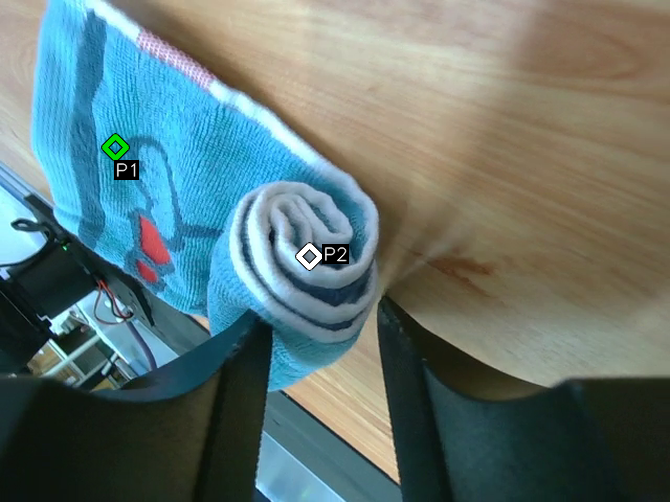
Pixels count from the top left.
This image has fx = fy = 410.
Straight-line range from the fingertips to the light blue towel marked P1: 10.3 centimeters.
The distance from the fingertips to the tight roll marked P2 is 4.0 centimeters.
